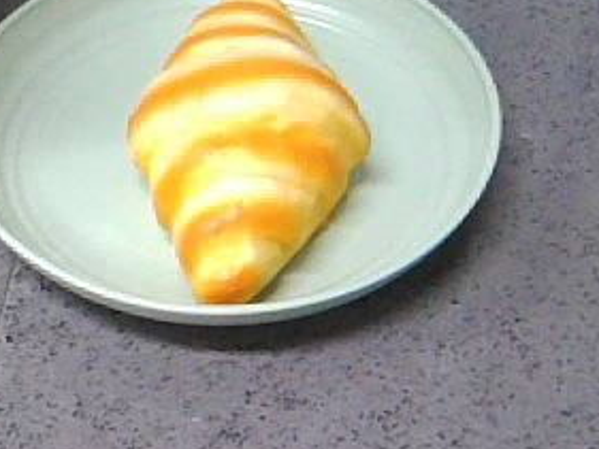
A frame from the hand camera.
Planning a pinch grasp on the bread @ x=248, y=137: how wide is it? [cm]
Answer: 7.5 cm.
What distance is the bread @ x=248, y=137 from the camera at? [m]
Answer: 0.342 m.
